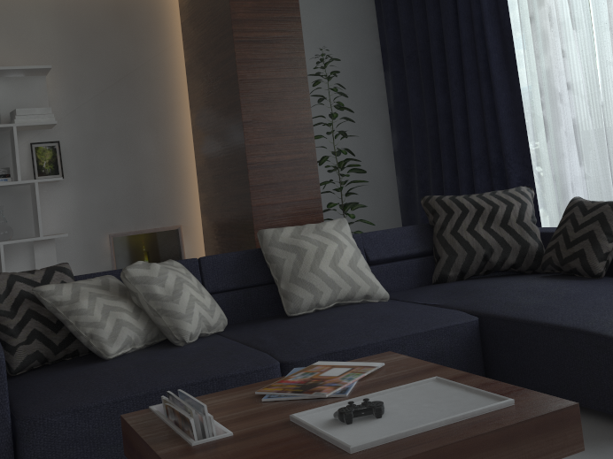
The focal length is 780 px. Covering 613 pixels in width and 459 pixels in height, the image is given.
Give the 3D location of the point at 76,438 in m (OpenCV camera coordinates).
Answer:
(-0.67, 0.60, 2.41)

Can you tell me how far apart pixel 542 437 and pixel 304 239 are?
6.59 ft

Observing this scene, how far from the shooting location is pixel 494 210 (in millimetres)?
3876

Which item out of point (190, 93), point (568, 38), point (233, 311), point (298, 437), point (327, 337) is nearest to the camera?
point (298, 437)

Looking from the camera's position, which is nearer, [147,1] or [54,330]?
[54,330]

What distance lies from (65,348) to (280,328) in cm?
81

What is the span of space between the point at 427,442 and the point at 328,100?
4.64 m

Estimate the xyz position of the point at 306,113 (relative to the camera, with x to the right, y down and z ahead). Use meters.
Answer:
(0.00, -0.71, 4.78)

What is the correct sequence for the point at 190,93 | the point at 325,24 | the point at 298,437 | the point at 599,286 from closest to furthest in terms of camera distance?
the point at 298,437, the point at 599,286, the point at 190,93, the point at 325,24

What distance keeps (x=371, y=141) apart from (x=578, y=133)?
2047mm

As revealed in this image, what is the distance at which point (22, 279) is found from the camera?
307 cm

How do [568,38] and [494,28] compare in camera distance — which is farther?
[494,28]

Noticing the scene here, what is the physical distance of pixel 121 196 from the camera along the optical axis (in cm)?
549

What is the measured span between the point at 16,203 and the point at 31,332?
2.46m

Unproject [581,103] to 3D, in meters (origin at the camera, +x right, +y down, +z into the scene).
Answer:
(1.59, -0.73, 4.40)

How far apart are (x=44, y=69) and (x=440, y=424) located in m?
4.14

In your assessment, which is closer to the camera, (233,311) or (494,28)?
(233,311)

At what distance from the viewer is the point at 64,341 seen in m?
3.07

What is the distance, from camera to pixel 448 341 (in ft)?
9.67

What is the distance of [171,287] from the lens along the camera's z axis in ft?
10.3

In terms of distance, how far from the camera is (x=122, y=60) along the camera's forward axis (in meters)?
5.48

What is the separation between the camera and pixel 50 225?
531 cm

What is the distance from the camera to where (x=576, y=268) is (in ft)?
11.2
